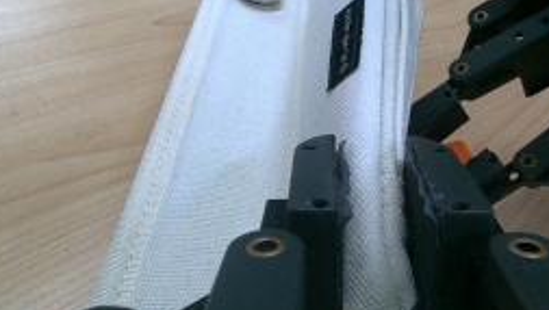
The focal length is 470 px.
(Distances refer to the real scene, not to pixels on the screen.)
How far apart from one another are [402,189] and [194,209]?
3.79 inches

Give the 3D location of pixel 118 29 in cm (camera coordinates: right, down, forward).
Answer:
(-7.4, -6.0, 24.4)

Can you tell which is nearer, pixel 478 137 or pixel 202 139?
pixel 202 139

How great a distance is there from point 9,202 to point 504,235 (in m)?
0.164

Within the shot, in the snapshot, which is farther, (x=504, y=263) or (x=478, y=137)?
(x=478, y=137)

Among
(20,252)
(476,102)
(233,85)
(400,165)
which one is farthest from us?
(476,102)

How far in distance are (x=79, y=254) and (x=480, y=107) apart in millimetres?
233

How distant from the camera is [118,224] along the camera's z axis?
176mm

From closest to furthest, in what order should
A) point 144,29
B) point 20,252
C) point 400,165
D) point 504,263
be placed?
point 504,263, point 400,165, point 20,252, point 144,29

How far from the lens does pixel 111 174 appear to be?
0.192m

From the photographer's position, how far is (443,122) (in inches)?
7.22

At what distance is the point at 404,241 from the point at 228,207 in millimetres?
97

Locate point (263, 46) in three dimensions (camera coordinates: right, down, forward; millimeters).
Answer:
(-4, -53, 240)

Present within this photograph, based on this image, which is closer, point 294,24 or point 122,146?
point 122,146

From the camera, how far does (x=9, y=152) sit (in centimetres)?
18.8

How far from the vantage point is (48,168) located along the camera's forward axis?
0.187 meters

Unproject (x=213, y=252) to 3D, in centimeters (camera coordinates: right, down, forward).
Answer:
(-2.1, 3.5, 17.1)

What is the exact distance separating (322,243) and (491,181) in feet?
0.319

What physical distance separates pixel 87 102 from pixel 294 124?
0.283 feet

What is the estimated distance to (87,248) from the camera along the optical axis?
171 millimetres

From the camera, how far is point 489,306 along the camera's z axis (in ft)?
0.242

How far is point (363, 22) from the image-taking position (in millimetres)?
163

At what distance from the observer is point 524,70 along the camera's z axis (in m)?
0.176
